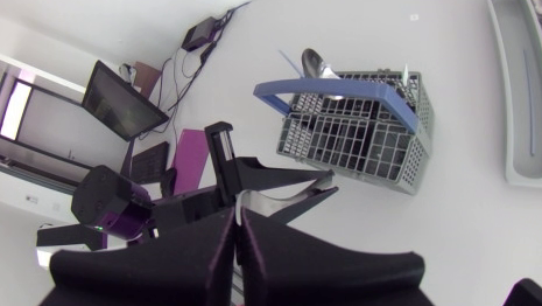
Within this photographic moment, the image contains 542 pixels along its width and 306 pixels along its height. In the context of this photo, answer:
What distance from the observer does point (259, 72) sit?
2.489 feet

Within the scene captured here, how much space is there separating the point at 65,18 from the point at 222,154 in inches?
83.94

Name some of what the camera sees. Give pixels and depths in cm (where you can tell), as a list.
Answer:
- basket (346, 133): 35.2 cm
- organizer (514, 87)
- spoon (316, 62): 30.4 cm

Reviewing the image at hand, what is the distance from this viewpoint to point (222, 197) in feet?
0.728

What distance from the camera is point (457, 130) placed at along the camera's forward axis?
1.122ft

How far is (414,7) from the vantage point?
43.8cm

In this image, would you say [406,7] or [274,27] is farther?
[274,27]

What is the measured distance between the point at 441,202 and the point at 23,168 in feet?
16.781

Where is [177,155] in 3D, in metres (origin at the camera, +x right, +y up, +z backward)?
(-0.359, -0.013, -0.982)

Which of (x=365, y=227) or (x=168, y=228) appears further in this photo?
(x=365, y=227)

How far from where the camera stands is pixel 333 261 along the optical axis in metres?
0.052

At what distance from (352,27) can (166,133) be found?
3.038 feet

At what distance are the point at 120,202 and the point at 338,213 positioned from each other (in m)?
0.372

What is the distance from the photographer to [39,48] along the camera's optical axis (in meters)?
1.806

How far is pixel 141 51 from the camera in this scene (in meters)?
1.837

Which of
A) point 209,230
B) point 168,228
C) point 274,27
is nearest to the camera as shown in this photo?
point 209,230

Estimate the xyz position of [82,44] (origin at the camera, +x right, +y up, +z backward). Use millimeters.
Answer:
(-1794, 1045, -1923)

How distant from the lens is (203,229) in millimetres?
75
